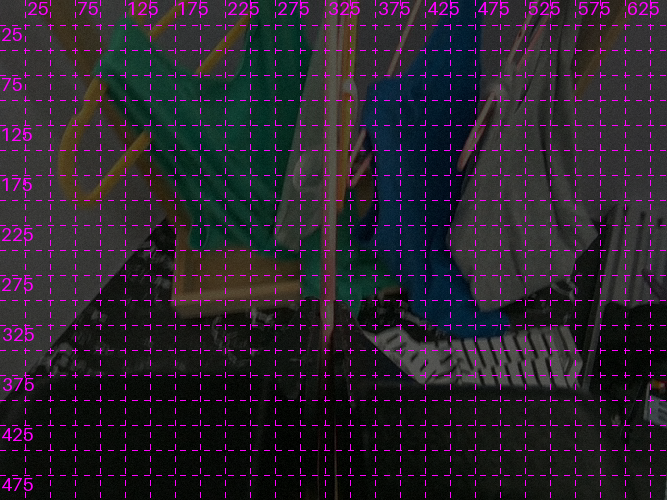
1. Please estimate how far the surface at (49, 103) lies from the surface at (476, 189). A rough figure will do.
0.51 m
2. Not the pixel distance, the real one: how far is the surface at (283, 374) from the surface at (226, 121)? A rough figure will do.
0.45 m
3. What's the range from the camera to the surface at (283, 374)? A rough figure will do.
0.08 m
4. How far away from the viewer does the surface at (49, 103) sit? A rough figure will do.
0.48 m
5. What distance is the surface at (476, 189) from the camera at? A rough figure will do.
0.46 m
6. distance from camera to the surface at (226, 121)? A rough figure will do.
0.47 m
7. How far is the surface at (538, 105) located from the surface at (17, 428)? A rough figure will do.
0.55 m
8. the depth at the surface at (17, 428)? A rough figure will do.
0.03 m
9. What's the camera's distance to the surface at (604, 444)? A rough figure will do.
0.03 m
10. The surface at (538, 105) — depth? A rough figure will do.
0.48 m
